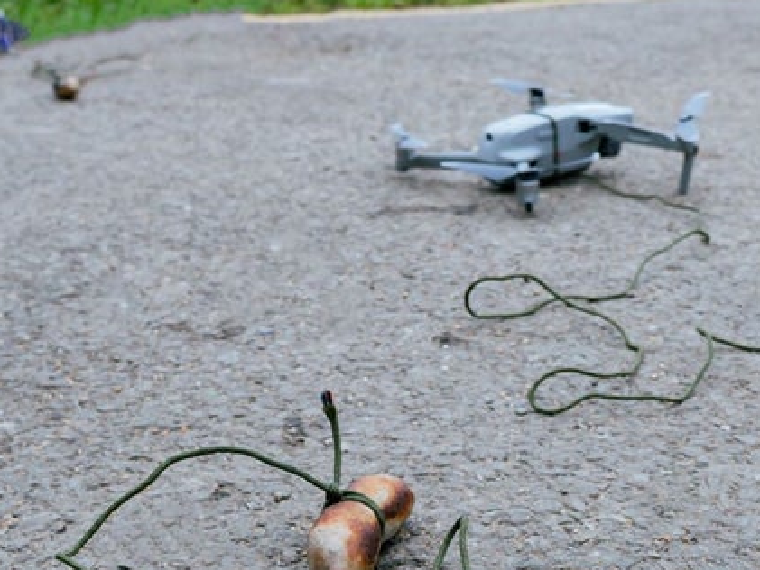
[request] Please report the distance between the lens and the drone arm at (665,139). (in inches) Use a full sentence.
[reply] The distance between the lens and the drone arm at (665,139) is 72.6in.
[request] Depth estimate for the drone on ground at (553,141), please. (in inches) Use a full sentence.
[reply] The distance from the camera to the drone on ground at (553,141) is 73.0in.
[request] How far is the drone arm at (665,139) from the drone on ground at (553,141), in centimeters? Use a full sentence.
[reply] A straight line from the drone arm at (665,139) to the drone on ground at (553,141) would be 11.1cm long.
